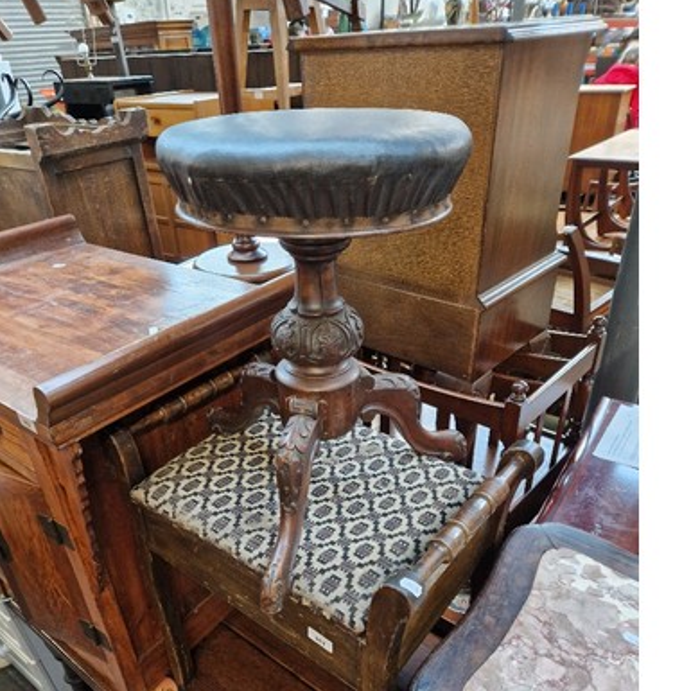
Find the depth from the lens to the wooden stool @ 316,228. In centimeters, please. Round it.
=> roughly 72 centimeters
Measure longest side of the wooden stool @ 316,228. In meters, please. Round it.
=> roughly 0.47 meters
